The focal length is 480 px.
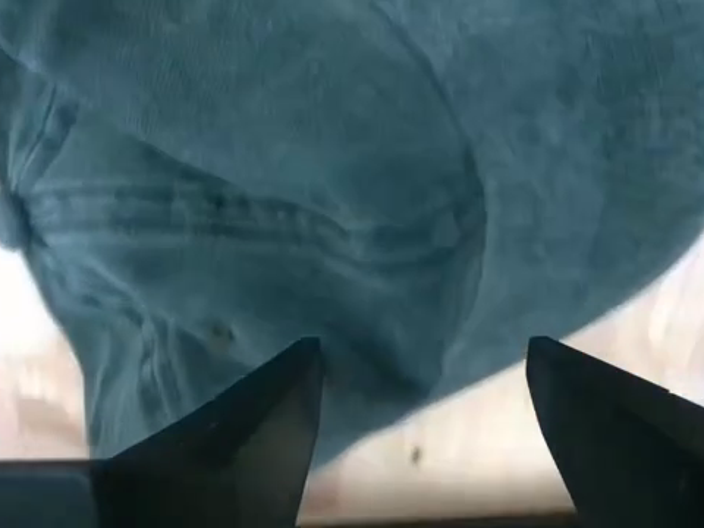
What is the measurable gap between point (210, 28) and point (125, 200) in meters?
0.046

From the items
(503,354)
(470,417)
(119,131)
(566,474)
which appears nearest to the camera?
(566,474)

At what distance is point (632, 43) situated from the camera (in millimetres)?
111

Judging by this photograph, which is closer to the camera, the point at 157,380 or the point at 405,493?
the point at 157,380

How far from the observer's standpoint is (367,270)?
0.127 meters

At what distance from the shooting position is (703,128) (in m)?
0.118

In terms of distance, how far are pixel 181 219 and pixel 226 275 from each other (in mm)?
18

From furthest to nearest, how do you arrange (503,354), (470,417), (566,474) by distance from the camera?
(470,417), (503,354), (566,474)

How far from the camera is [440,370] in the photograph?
0.459 ft

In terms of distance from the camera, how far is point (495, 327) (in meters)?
0.138

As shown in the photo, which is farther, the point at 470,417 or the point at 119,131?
the point at 470,417

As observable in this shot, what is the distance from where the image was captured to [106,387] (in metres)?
0.142

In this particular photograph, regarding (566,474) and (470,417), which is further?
(470,417)

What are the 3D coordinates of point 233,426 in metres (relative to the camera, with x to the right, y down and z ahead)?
(-0.016, 0.023, 0.067)

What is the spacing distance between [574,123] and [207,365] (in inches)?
4.46

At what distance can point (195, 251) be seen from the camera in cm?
12.4

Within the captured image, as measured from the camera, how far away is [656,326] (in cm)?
18.0

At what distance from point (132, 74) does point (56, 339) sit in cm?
9.9

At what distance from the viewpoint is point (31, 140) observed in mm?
123

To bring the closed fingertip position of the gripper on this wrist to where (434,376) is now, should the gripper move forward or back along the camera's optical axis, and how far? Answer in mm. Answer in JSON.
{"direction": "forward", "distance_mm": 31}

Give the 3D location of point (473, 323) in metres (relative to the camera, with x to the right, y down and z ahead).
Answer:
(0.035, 0.017, 0.136)

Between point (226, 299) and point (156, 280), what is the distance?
0.061 feet

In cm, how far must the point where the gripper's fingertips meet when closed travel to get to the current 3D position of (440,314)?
2.7

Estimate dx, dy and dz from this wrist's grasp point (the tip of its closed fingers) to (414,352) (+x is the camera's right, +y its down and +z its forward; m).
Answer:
(0.002, 0.005, 0.026)

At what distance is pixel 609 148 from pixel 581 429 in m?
0.075

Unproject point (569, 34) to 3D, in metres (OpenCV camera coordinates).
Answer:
(0.052, -0.054, 0.110)

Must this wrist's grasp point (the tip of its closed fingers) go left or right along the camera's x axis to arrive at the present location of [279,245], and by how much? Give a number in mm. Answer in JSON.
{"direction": "left", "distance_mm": 34}
